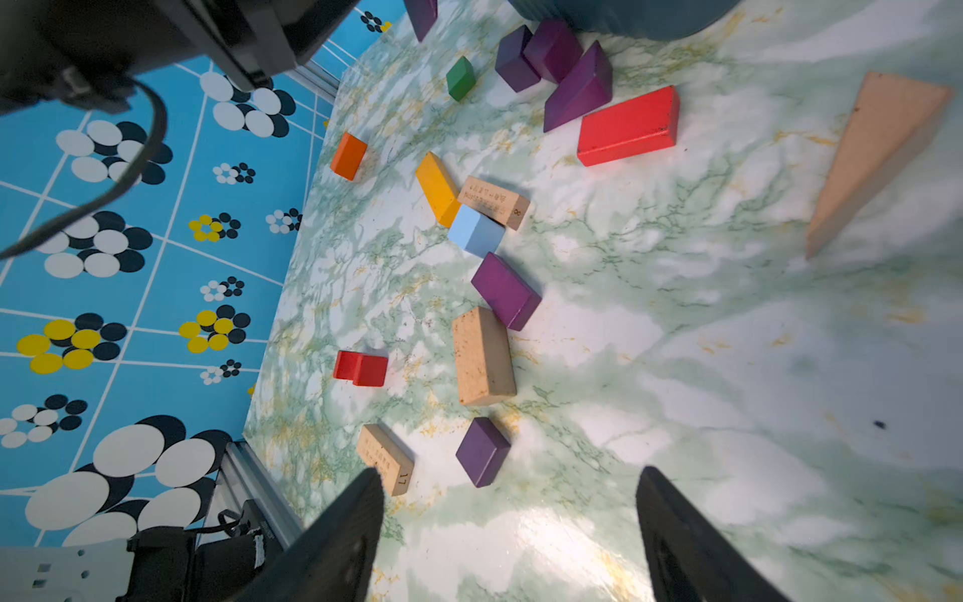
The purple cube located at (483, 450) stays where it is. Does the red block located at (633, 128) need to move up or down in the image to get there? Answer: Down
On the image's horizontal axis, does the red block located at (633, 128) fall left or right of the purple cube located at (483, 450)? Answer: Right
Would 20 cm of travel straight ahead put the fingertips short of the purple brick located at (503, 289)? Answer: No
To open up space between the gripper and the tan block located at (483, 358), which way should the gripper move sideways? Answer: Right
The tan block located at (483, 358) doesn't move. Which direction in the frame, up or down, does the purple cube located at (483, 450) have to travel to reach it? Answer: Up
On the screen, to get to the red block located at (633, 128), which vertical direction does the purple brick located at (503, 289) need to take? Answer: Up
